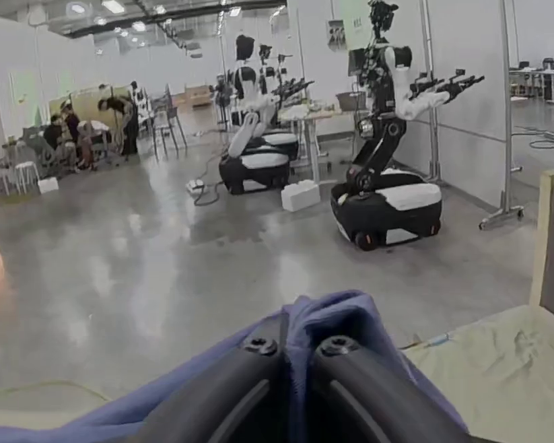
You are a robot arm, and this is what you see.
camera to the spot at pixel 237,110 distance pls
about 12.6 feet
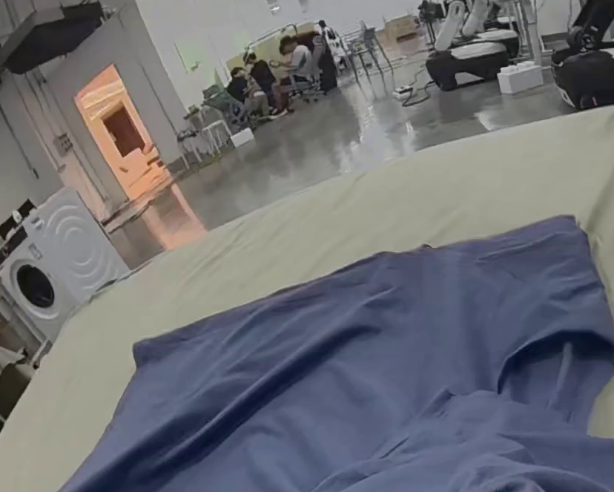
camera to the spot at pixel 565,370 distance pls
about 0.8 feet
